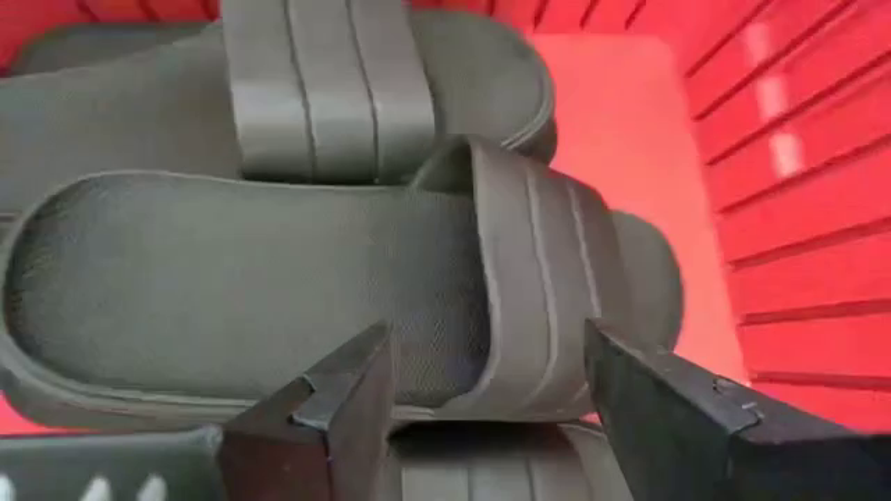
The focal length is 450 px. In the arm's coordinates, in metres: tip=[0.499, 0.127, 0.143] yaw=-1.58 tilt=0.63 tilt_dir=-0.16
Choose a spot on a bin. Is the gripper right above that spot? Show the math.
Bin: at (726, 92)
Going straight down, the gripper lands at: (470, 344)
Gap right in the picture ≈ 0.156 m
Gap up in the picture ≈ 0.144 m
Picture right, in the arm's axes = (cos(yaw), sin(yaw)) = (cos(-1.58), sin(-1.58)) = (-0.009, -1.000)
Picture up, in the arm's axes = (-sin(yaw), cos(yaw)) = (1.000, -0.009)
Move = gap right * picture right + gap up * picture up = 0.156 * (-0.009, -1.000) + 0.144 * (1.000, -0.009) = (0.143, -0.157) m
New position = tip + move = (0.499, 0.127) + (0.143, -0.157) = (0.642, -0.030) m
Length of the move = sqrt(0.143^2 + (-0.157)^2) = 0.212 m
Lined up (within 0.02 m)? 0.212 >= 0.02, so no
